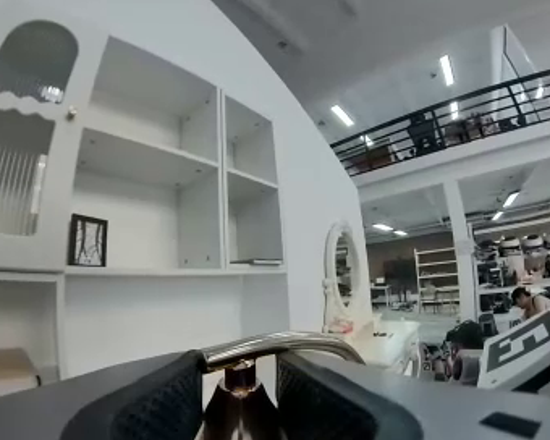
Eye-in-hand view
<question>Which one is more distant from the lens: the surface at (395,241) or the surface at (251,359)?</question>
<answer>the surface at (395,241)</answer>
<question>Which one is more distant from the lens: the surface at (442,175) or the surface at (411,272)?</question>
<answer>the surface at (411,272)</answer>
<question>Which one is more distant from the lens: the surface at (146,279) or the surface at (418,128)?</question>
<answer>the surface at (418,128)</answer>
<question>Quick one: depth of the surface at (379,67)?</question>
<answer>~15.4 ft</answer>
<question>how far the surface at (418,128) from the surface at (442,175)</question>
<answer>~3.8 ft</answer>
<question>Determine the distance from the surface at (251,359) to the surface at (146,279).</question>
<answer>~2.4 ft</answer>
